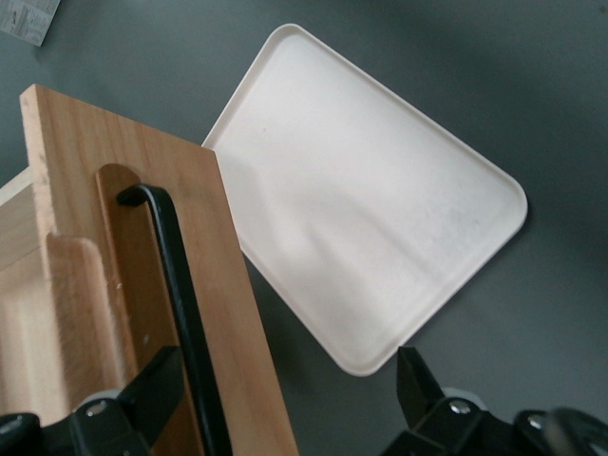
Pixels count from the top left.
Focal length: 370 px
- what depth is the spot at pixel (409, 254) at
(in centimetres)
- Its depth is about 39 centimetres.
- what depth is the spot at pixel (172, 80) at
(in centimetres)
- Its depth is about 58 centimetres.
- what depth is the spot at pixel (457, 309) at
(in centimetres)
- Its depth is about 37 centimetres.
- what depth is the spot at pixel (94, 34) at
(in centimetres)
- Its depth is about 68 centimetres.
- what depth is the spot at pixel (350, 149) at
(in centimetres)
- Its depth is about 43 centimetres.
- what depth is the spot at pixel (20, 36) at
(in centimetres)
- Its depth is about 73 centimetres.
